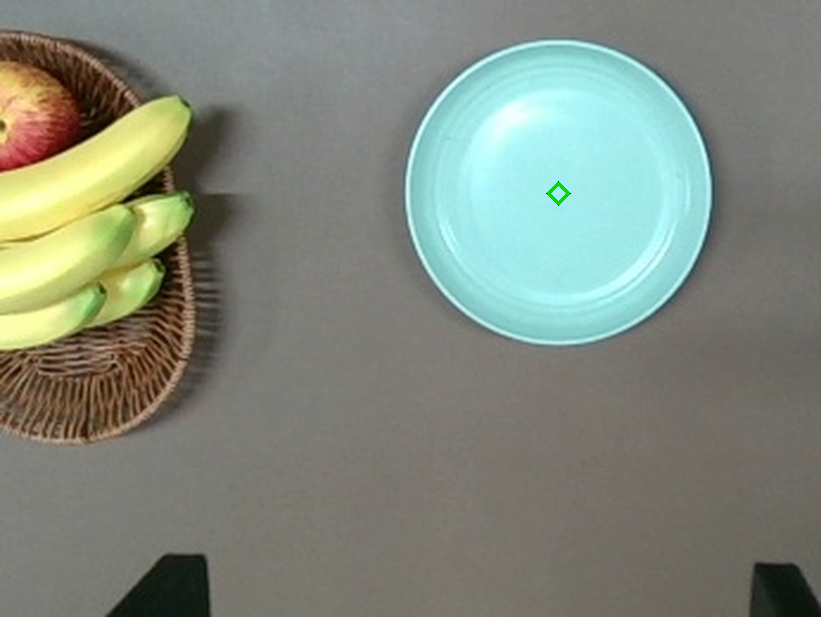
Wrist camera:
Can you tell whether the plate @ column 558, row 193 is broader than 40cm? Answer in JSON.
{"estimate": false}
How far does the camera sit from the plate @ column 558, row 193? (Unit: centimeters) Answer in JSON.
{"estimate_cm": 61.3}
